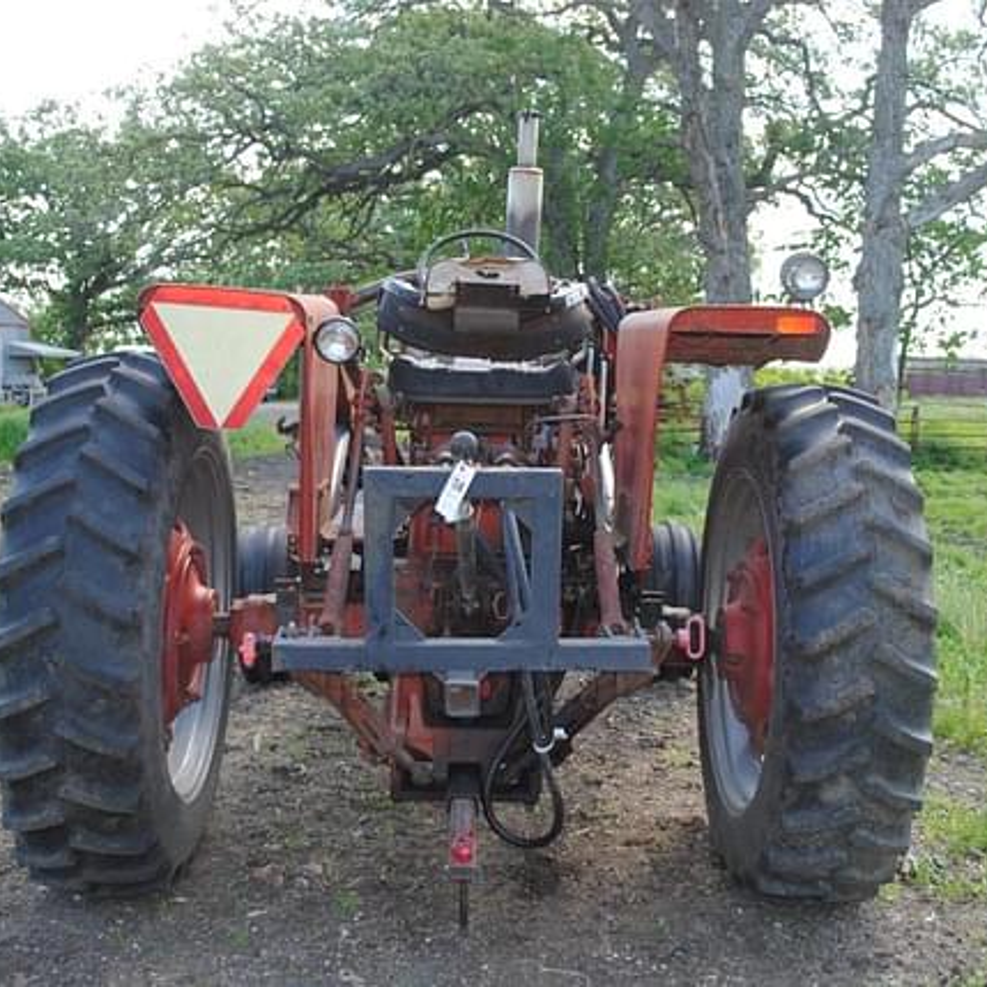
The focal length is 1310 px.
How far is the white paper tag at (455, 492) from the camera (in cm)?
317.2
